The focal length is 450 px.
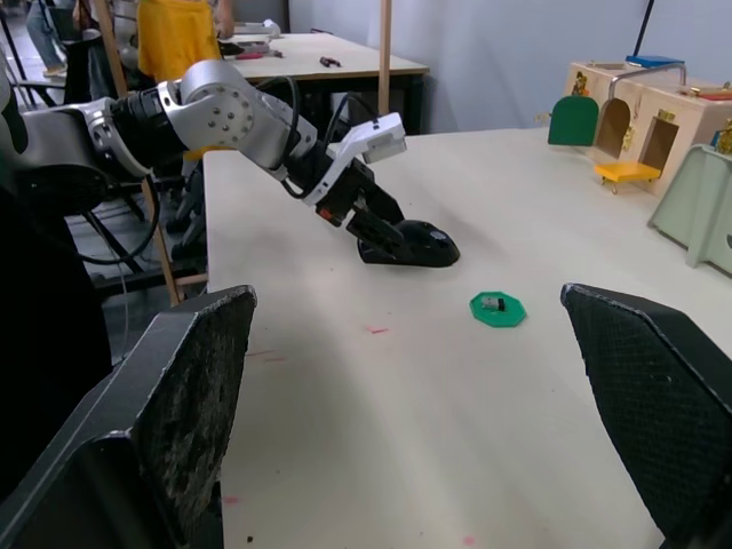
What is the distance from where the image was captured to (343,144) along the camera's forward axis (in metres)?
0.422

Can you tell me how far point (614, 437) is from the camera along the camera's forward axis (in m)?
0.083

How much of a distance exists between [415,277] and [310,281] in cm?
10.2

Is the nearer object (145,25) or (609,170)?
(609,170)

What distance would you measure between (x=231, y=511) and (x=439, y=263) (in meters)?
0.292

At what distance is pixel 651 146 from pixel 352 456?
1.985ft

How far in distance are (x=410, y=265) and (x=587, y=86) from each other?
519mm

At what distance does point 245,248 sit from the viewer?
1.575 feet

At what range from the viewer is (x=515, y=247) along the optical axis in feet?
1.606

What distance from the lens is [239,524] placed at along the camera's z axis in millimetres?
236

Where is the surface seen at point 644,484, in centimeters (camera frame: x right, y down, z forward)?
(4.7, 3.6, 7.4)

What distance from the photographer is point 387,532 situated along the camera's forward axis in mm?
231

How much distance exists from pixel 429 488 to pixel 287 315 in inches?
7.51

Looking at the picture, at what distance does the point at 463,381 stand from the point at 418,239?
17.1cm

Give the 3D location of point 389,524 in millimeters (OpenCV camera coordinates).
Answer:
(13, 135, 234)

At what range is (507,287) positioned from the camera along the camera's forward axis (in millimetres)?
425

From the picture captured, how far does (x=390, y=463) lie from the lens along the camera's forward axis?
0.265 meters

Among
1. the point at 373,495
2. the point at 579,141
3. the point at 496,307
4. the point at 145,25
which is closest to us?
the point at 373,495

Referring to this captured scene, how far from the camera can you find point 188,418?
0.067 meters

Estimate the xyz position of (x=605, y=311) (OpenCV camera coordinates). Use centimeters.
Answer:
(4.6, 0.8, 8.5)

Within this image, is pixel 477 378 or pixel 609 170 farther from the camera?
pixel 609 170

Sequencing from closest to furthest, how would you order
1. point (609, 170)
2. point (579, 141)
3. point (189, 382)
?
point (189, 382) < point (609, 170) < point (579, 141)

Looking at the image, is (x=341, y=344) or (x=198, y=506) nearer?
(x=198, y=506)
